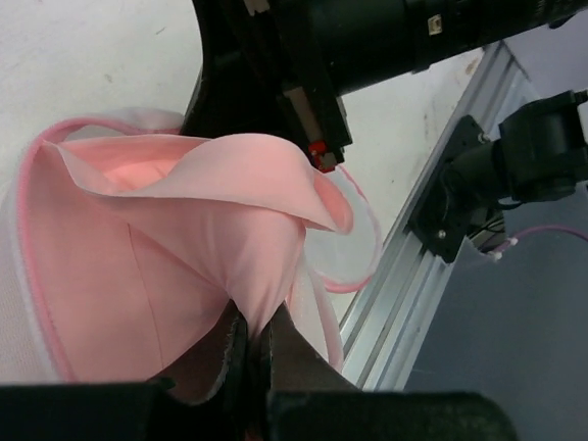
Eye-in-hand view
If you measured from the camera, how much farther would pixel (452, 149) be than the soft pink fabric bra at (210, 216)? 13.8 inches
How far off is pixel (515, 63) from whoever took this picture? 24.5 inches
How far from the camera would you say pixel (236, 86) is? 6.9 inches
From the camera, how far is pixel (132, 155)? 8.4 inches
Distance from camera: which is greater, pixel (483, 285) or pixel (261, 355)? pixel (483, 285)
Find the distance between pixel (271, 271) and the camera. 4.6 inches
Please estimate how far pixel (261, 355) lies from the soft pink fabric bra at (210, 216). 2.1 inches
